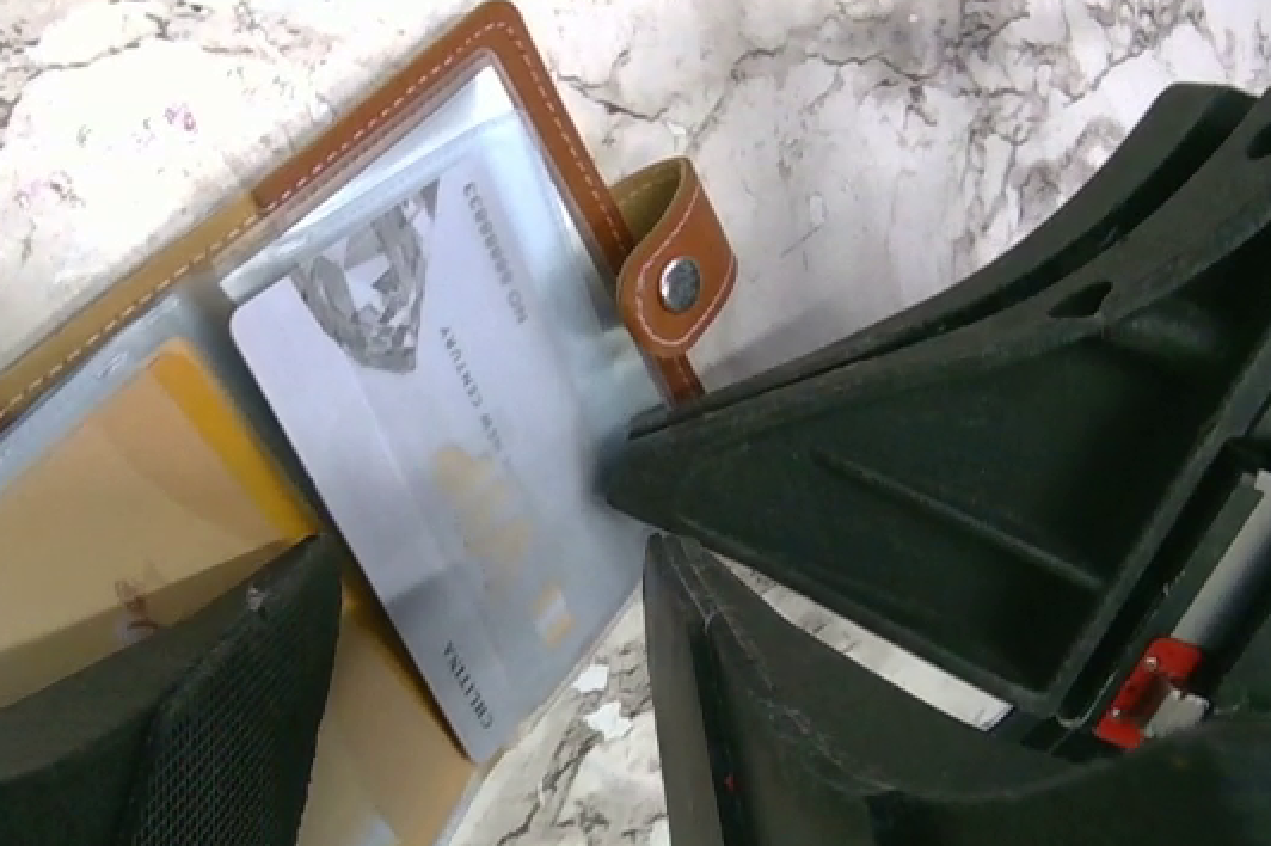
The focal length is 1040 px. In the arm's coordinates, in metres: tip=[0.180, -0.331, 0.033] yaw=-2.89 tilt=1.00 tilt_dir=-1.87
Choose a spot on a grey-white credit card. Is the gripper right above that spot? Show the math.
Grey-white credit card: pixel (436, 462)
Spot straight below the gripper: (421, 539)
Offset right in the picture: about 0.003 m
Offset up in the picture: about 0.012 m
Picture right, in the arm's axes = (cos(yaw), sin(yaw)) = (cos(-2.89), sin(-2.89)) = (-0.969, -0.249)
Picture up, in the arm's axes = (-sin(yaw), cos(yaw)) = (0.249, -0.969)
Move = offset right * picture right + offset up * picture up = 0.003 * (-0.969, -0.249) + 0.012 * (0.249, -0.969) = (0.000, -0.012) m
Goal = tip + move = (0.180, -0.331) + (0.000, -0.012) = (0.180, -0.343) m
Distance to move = sqrt(0.000^2 + (-0.012)^2) = 0.012 m
Lined up (within 0.02 m)? 0.012 < 0.02, so yes
